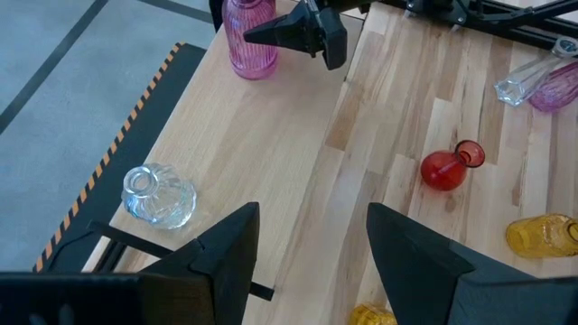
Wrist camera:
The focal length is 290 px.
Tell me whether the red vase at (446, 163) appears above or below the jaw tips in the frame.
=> Above.
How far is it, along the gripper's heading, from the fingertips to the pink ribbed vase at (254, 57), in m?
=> 0.293 metres.
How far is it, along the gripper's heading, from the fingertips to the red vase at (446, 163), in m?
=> 0.328 metres.
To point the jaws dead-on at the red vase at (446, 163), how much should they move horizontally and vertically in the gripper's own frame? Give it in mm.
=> 230 millimetres right, 96 millimetres down.
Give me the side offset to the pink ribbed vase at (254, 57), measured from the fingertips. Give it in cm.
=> 5.7 centimetres left.
